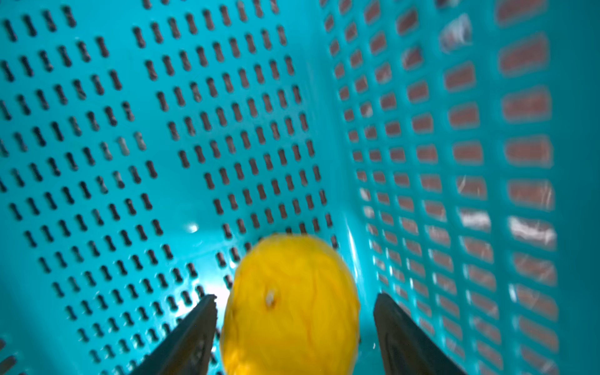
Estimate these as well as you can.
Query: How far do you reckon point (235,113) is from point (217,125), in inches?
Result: 0.5 inches
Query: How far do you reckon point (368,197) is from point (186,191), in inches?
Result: 4.2 inches
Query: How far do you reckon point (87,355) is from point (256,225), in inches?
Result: 4.9 inches
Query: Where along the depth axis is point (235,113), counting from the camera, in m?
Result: 0.122 meters
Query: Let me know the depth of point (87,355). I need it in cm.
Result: 12.8 centimeters
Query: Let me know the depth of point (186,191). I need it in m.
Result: 0.123 meters
